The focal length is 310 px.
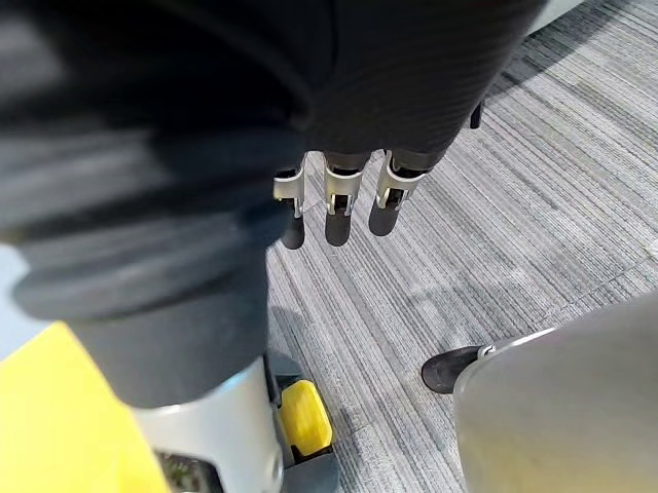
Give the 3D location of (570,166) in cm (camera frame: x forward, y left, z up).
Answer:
(54.5, -44.4, 16.4)

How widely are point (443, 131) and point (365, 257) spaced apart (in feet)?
1.79

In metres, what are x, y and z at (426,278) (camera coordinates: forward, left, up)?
(0.568, -0.196, -0.036)

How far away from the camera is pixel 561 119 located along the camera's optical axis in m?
0.57

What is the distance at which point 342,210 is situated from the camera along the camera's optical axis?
0.548 feet

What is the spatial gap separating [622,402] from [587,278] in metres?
0.52

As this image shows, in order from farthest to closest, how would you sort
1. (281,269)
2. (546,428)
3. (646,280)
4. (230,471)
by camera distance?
1. (281,269)
2. (646,280)
3. (546,428)
4. (230,471)

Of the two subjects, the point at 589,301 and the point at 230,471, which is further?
the point at 589,301

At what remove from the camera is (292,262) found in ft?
2.27

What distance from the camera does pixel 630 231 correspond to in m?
0.48

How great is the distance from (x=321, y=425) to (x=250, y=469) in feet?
1.68

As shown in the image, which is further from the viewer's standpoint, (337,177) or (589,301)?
(589,301)

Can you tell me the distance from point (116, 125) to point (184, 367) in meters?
0.04

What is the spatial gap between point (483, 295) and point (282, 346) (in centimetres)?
39.3

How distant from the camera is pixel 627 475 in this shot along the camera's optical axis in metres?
0.08

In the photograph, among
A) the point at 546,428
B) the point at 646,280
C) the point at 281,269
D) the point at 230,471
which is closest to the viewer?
the point at 230,471

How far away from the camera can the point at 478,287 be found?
0.54 metres

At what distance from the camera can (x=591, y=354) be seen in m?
0.10

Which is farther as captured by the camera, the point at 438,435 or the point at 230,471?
the point at 438,435

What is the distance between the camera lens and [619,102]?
54.6cm

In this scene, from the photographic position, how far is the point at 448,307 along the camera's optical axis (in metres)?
0.54

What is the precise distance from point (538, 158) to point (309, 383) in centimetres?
58.6

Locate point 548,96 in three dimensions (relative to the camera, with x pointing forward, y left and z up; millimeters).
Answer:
(596, -445, 317)
